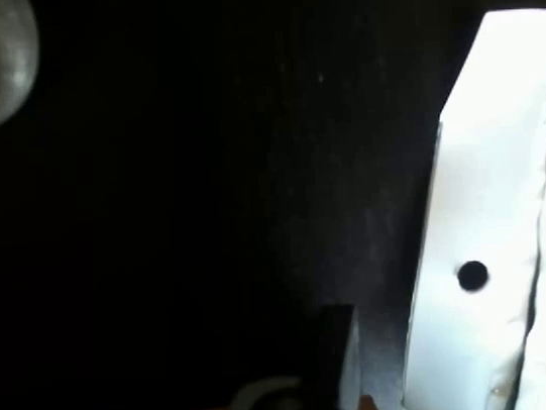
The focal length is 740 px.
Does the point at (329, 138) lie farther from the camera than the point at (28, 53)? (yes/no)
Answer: yes
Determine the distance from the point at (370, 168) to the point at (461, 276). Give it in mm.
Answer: It's about 37 mm.
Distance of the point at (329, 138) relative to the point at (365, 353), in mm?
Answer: The distance is about 60 mm.
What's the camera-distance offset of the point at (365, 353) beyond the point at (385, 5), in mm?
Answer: About 28 mm.
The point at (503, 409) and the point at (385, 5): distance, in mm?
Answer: roughly 111 mm
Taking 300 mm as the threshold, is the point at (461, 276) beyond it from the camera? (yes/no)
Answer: no
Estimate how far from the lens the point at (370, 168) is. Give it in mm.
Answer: Around 182 mm.
